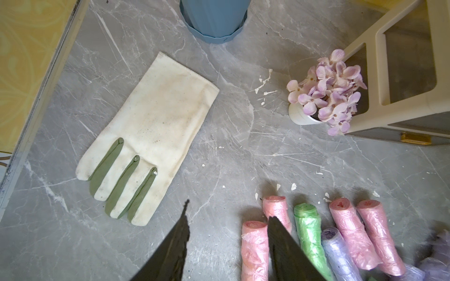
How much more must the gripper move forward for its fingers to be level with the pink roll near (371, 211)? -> 11.9 cm
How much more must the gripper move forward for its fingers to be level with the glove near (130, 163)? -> 14.6 cm
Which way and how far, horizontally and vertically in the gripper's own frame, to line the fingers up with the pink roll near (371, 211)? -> 24.2 cm to the right; 13.5 cm down
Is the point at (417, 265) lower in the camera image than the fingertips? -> yes
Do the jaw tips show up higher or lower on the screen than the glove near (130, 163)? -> lower
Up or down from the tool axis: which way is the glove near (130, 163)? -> down
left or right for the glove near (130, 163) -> left
